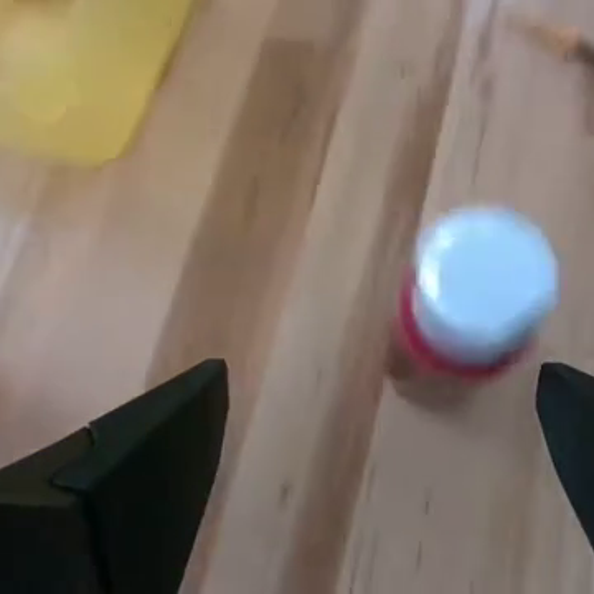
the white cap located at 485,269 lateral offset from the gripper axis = 19 mm right
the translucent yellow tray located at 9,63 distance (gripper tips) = 254 mm
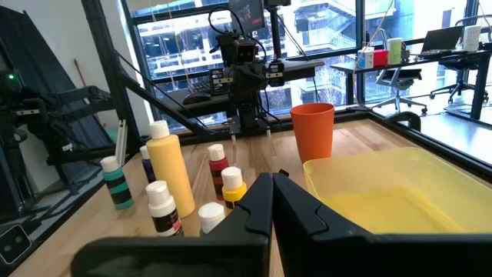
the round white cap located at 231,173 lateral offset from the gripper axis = 37 mm left
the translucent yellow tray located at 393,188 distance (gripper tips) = 375 mm
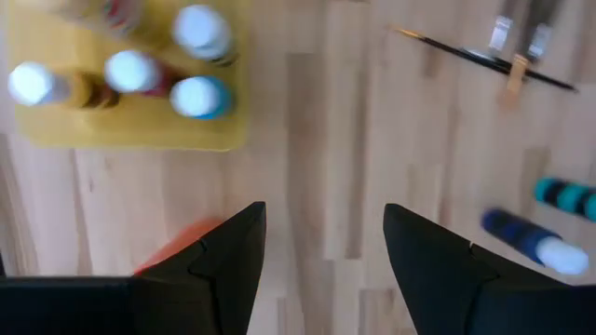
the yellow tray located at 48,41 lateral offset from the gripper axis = 256 mm left
